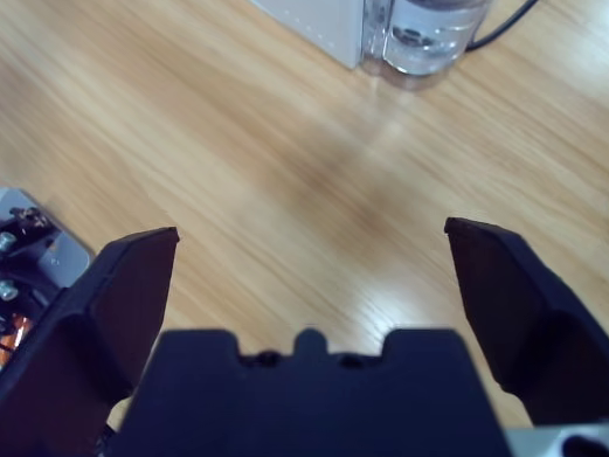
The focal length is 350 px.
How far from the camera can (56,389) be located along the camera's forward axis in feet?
0.23

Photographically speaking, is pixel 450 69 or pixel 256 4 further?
pixel 256 4

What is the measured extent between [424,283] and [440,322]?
0.109ft

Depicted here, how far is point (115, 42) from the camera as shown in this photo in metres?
0.34

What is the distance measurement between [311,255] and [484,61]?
218 mm

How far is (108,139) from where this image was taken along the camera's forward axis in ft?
1.08

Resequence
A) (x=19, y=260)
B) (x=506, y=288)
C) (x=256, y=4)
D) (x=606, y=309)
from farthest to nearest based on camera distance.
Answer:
(x=256, y=4), (x=19, y=260), (x=606, y=309), (x=506, y=288)

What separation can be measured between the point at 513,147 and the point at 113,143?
0.35 metres

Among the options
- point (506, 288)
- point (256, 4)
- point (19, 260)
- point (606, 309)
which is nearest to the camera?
point (506, 288)

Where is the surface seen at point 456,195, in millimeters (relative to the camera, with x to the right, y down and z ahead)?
(125, -27, 286)

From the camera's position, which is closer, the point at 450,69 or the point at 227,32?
the point at 450,69

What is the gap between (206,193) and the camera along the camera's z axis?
1.022 ft

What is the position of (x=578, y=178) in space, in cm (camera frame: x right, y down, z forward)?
(21.9, -4.0, 27.6)

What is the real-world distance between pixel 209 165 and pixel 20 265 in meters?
0.18

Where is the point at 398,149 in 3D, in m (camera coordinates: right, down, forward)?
(0.079, -0.067, 0.296)

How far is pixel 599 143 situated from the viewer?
277mm

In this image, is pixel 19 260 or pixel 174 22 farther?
pixel 174 22

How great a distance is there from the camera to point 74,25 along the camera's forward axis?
0.35 m

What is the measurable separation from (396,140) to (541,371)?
0.24 metres

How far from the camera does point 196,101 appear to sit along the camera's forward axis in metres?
0.32

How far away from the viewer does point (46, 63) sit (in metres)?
0.34

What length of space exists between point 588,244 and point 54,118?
0.48 m

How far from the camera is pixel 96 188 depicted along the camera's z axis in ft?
1.06
